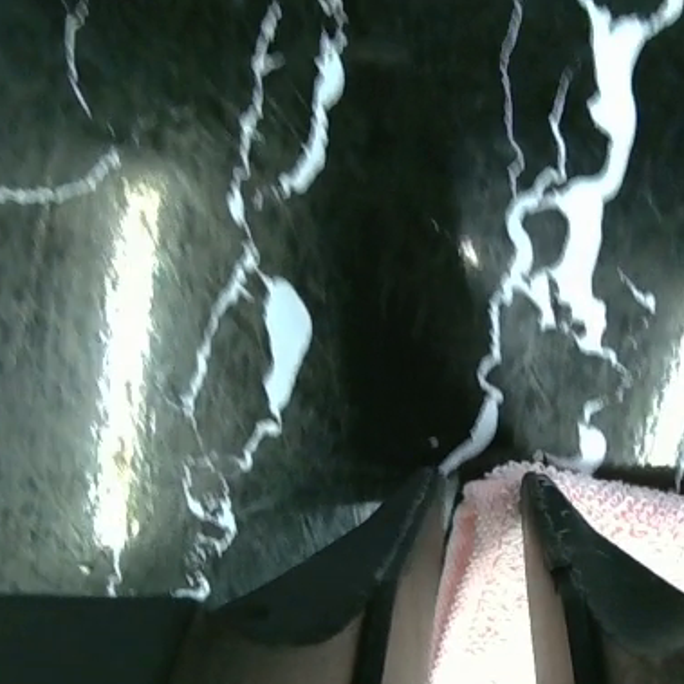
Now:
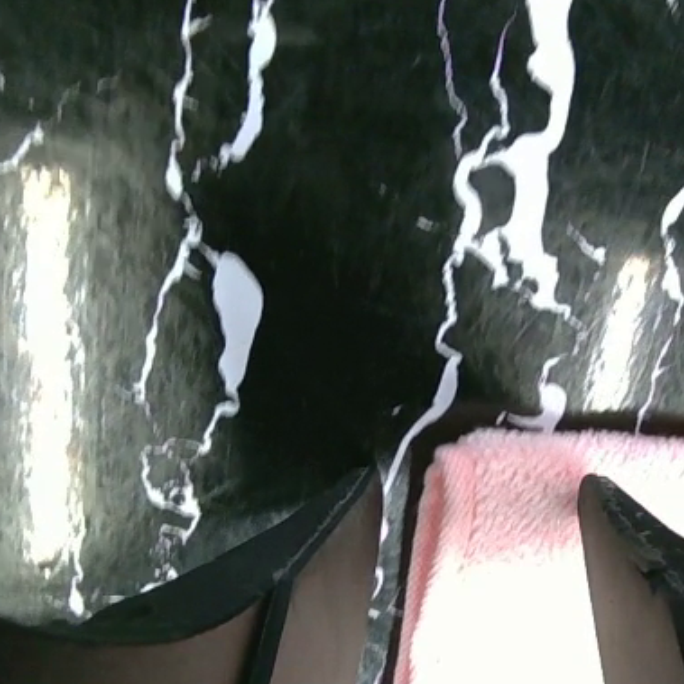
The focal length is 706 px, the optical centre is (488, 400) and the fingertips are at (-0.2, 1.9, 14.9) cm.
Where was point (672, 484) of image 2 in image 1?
out of view
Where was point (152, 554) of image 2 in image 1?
[188, 563]
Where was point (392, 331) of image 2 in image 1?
[435, 364]
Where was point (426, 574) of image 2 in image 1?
[452, 607]
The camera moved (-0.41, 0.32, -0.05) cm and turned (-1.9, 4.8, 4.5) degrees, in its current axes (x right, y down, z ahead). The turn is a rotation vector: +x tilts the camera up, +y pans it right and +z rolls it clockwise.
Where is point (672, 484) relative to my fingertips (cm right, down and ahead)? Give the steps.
Match in image 1: out of view, so can't triangulate
Estimated depth ≈ 17.0 cm
Right of the camera = (x - centre x) · depth / focal length = (672 - 488) · 17.0 / 706 = 4.4 cm
Down from the camera = (y - centre y) · depth / focal length = (484 - 400) · 17.0 / 706 = 2.0 cm
Offset = (right, down, depth) - fingertips = (4.4, 2.0, 17.0) - (-0.2, 1.9, 14.9) = (4.6, 0.1, 2.1) cm
Between the fingers? maybe
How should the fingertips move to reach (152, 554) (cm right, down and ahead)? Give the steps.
Match in image 1: (188, 563)
Lens distortion: small
With the camera's turn undone = (188, 563) rotated by (1.9, -4.8, -4.5) degrees = (132, 571)
Shift in x = 132 - 152 = -20 px
Pixels from centre = 132 - 488 = -356 px
Depth = (focal length · move right - pixels from centre · move ahead) / shift = (706 · (-0.41) - (-356) · (-0.05)) / (-20) = (-289.46 - 17.8) / (-20) = -307.26 / (-20) = 15.4 cm
Right of the camera = (x - centre x) · depth / focal length = (152 - 488) · 15.4 / 706 = -7.3 cm
Down from the camera = (y - centre y) · depth / focal length = (554 - 400) · 15.4 / 706 = 3.4 cm
Offset = (right, down, depth) - fingertips = (-7.3, 3.4, 15.4) - (-0.2, 1.9, 14.9) = (-7.1, 1.5, 0.5) cm
Between the fingers? no
